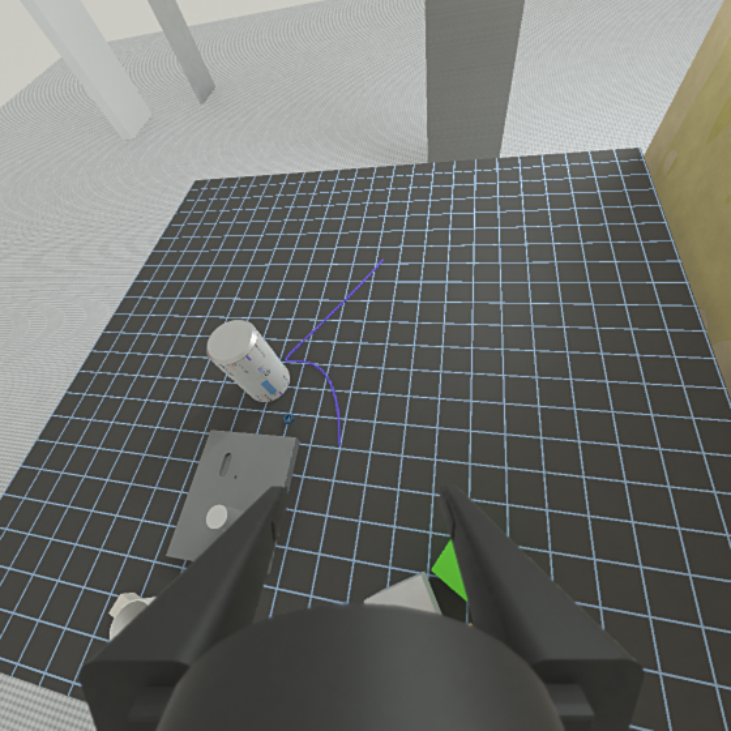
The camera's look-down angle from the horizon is 59 deg.
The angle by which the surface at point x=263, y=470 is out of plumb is 90 deg.
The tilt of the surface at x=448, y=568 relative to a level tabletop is 0 deg.
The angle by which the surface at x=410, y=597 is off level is 0 deg.
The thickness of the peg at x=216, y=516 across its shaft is 2.4 centimeters.
